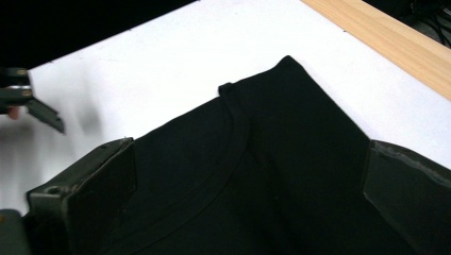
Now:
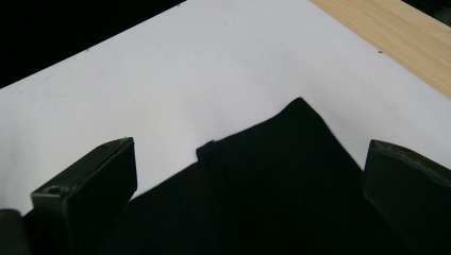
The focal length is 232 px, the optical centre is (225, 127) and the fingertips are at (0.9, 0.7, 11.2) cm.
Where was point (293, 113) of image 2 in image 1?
[283, 65]
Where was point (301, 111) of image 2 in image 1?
[289, 64]
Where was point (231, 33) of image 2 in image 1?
[240, 19]
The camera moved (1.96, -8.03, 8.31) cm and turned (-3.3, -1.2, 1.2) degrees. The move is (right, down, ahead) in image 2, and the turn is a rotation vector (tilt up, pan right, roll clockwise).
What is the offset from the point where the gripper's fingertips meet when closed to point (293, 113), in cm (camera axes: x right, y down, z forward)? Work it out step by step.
Same point in image 1: (283, 65)
Lens distortion: small
Without the rotation = (283, 65) rotated by (3.3, 1.2, -1.2) degrees = (288, 49)
Disparity in y = 49 - 113 = -64 px
Pixels from centre = 49 - 127 = -78 px
Depth = (focal length * move down - pixels from centre * move ahead) / disparity = (232 * (-8.03) - (-78) * 8.31) / (-64) = (-1862.96 - (-648.18)) / (-64) = -1214.78 / (-64) = 19.0 cm
Right of the camera = (x - centre x) * depth / focal length = (293 - 225) * 19.0 / 232 = 5.6 cm
Down from the camera = (y - centre y) * depth / focal length = (113 - 127) * 19.0 / 232 = -1.1 cm
Offset = (right, down, depth) - fingertips = (5.6, -1.1, 19.0) - (0.9, 0.7, 11.2) = (4.7, -1.8, 7.8) cm
Would closing now pinch that exact spot? no
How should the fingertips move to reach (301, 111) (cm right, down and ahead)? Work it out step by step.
Same point in image 1: (289, 64)
Lens distortion: small
Without the rotation = (289, 64) rotated by (3.3, 1.2, -1.2) degrees = (294, 48)
Disparity in y = 48 - 111 = -63 px
Pixels from centre = 48 - 127 = -79 px
Depth = (focal length * move down - pixels from centre * move ahead) / disparity = (232 * (-8.03) - (-79) * 8.31) / (-63) = (-1862.96 - (-656.49)) / (-63) = -1206.47 / (-63) = 19.2 cm
Right of the camera = (x - centre x) * depth / focal length = (301 - 225) * 19.2 / 232 = 6.3 cm
Down from the camera = (y - centre y) * depth / focal length = (111 - 127) * 19.2 / 232 = -1.3 cm
Offset = (right, down, depth) - fingertips = (6.3, -1.3, 19.2) - (0.9, 0.7, 11.2) = (5.4, -2.0, 8.0) cm
Would closing now pinch that exact spot? no
